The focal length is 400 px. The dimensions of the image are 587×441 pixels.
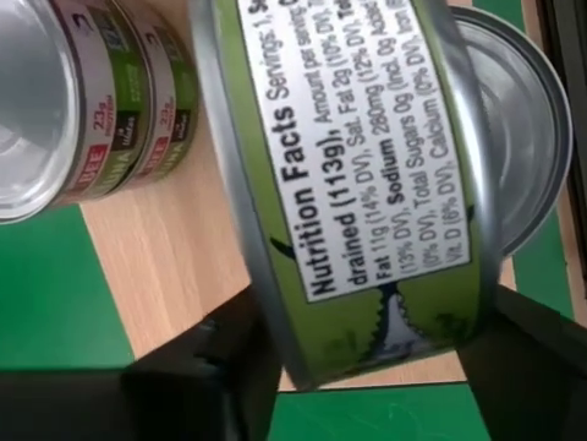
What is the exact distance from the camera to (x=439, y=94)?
2.27 inches

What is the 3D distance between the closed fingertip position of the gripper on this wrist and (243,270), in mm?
97

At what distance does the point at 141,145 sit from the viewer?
0.15 m

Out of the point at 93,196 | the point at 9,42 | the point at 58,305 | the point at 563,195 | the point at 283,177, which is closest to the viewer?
the point at 283,177

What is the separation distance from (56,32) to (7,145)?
1.67 inches

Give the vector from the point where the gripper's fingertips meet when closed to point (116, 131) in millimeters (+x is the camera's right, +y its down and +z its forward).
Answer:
(-77, -48, 28)

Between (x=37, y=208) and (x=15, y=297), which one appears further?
(x=15, y=297)

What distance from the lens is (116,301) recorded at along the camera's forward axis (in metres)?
0.23

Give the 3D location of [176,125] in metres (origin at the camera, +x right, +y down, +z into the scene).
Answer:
(-0.048, -0.039, 0.167)

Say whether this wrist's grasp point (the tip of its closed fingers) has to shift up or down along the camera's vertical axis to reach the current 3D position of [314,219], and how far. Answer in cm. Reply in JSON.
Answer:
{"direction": "up", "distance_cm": 1.8}

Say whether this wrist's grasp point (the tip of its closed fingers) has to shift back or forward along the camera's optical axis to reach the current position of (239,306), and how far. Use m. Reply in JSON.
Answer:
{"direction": "back", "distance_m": 0.026}

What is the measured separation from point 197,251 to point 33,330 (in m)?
0.21

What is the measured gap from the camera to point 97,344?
0.30 metres

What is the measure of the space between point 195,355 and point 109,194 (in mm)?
118

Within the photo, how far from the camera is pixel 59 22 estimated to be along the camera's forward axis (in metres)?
0.12

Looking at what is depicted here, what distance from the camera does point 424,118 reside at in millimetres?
58

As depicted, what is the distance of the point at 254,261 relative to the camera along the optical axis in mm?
62

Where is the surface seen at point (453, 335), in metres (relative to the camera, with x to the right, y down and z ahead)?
(0.029, 0.021, 0.070)

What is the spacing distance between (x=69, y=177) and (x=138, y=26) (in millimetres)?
62

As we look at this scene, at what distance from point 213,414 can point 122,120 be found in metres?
0.11

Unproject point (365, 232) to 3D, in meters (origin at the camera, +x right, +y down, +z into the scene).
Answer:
(0.011, 0.002, 0.060)

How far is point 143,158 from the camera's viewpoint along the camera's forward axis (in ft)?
0.52

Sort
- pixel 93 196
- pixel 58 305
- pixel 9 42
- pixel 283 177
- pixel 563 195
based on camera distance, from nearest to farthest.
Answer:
1. pixel 283 177
2. pixel 9 42
3. pixel 93 196
4. pixel 563 195
5. pixel 58 305

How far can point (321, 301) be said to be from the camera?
0.06 metres

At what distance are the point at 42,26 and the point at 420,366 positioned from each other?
187mm

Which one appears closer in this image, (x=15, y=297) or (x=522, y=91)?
(x=522, y=91)
